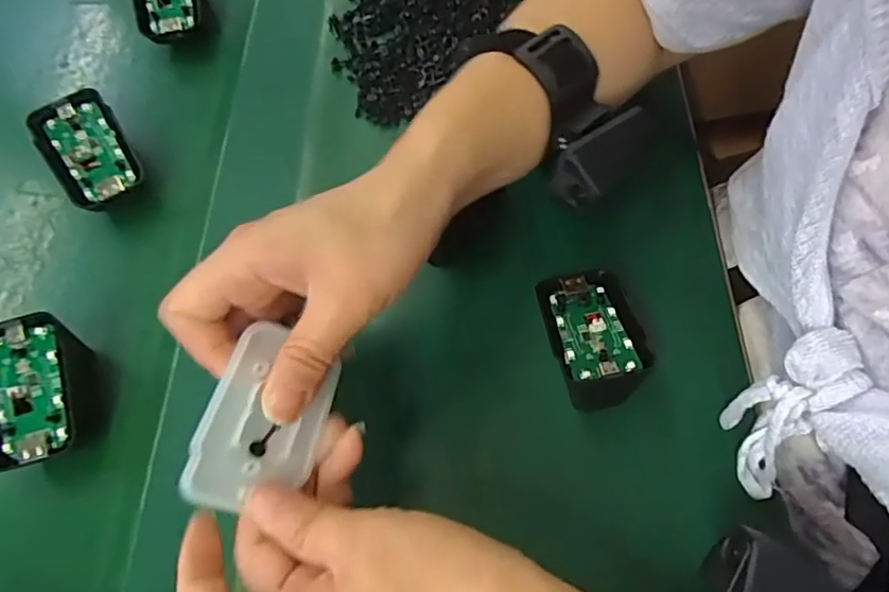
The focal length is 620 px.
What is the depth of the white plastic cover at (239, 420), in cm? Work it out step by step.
Endpoints: (287, 327), (203, 509)
Real size ≈ 7.8 cm
Size in the image = √((287 - 203)² + (509 - 327)²) = 200 px
Distance = focal length · real size / size in the image = 620 · 7.8 / 200 = 24.2 cm
